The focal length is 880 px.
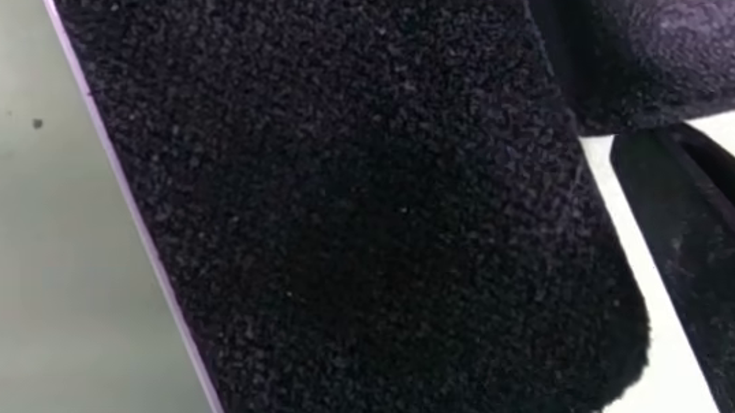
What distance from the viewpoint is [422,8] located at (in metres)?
0.11

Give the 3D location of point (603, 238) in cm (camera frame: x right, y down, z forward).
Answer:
(2.8, 0.4, 11.3)

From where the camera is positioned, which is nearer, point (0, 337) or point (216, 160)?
point (216, 160)

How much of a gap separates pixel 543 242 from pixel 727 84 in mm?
29

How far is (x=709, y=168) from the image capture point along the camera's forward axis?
11.4 centimetres

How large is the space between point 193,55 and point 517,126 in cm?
4.0

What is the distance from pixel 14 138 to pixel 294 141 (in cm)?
5.2

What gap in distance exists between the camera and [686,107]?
115 millimetres

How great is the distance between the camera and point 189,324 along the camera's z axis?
4.15 inches

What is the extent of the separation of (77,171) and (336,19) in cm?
5.3

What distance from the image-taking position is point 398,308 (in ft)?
0.36

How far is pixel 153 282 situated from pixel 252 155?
42 millimetres

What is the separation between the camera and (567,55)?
4.54 inches

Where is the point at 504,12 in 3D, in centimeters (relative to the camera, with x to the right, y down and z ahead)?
(1.6, -2.3, 10.8)

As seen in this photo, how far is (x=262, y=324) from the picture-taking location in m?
0.11

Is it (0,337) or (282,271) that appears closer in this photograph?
(282,271)

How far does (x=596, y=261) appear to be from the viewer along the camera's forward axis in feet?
0.37

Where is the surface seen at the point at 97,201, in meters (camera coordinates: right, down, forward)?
(-0.042, -0.001, 0.133)

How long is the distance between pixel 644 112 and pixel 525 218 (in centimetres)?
2.1

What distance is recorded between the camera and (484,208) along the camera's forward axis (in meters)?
0.11

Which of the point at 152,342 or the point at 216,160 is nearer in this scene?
the point at 216,160
